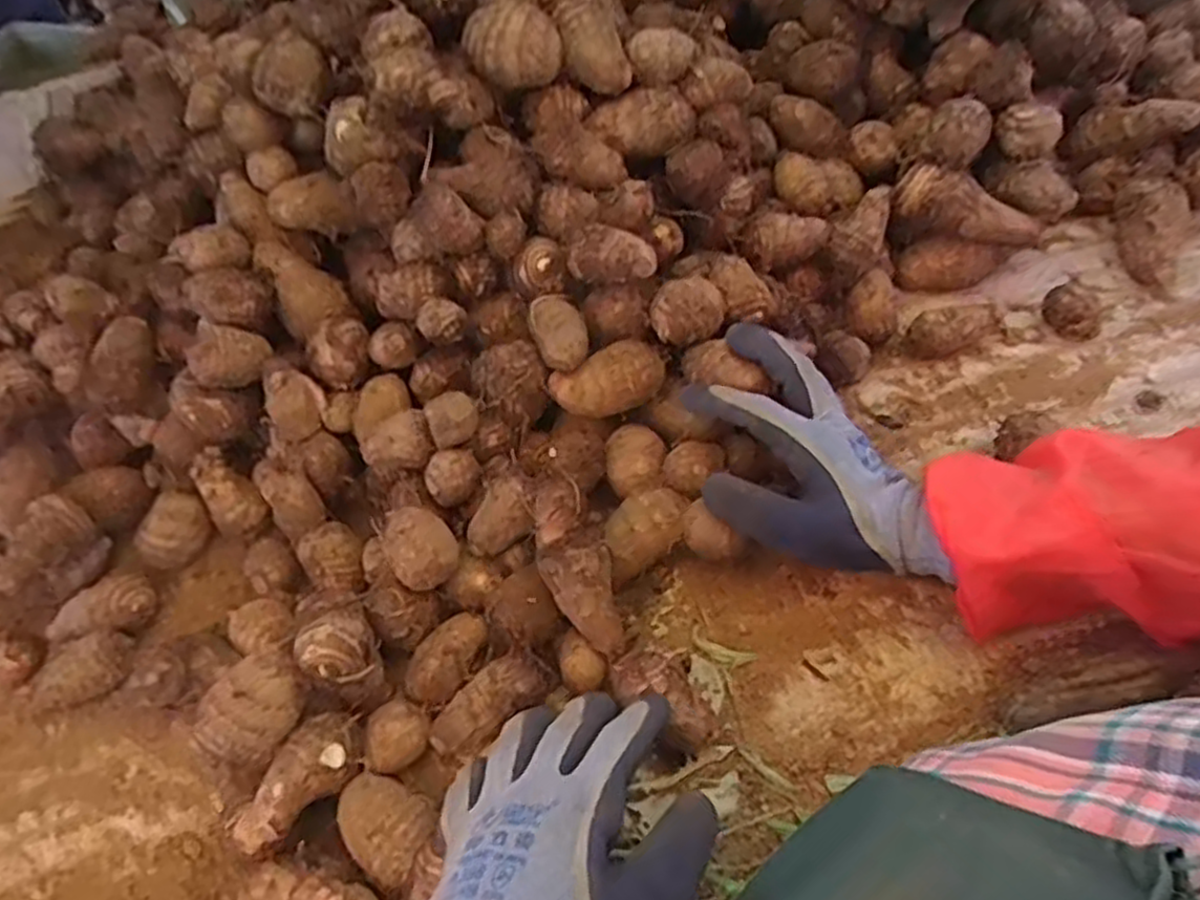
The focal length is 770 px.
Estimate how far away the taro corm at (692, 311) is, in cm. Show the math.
Opposite edges: (649, 311), (726, 311)
Real size ≈ 4.8 cm
Size in pixels = 726 - 649 = 77 px
Depth = focal length × real size / size in pixels = 770 × 4.8 / 77 = 48.0 cm
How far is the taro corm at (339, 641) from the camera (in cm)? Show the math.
Opposite edges: (351, 592), (351, 704)
Real size ≈ 5.9 cm
Size in pixels = 704 - 592 = 112 px
Depth = focal length × real size / size in pixels = 770 × 5.9 / 112 = 40.6 cm
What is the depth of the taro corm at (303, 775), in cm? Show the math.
Opposite edges: (355, 719), (240, 849)
Real size ≈ 8.7 cm
Size in pixels = √((355 - 240)² + (849 - 719)²) = 174 px
Depth = focal length × real size / size in pixels = 770 × 8.7 / 174 = 38.5 cm
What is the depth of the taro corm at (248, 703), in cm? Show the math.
Opposite edges: (288, 656), (213, 756)
Real size ≈ 6.5 cm
Size in pixels = √((288 - 213)² + (756 - 656)²) = 125 px
Depth = focal length × real size / size in pixels = 770 × 6.5 / 125 = 40.0 cm
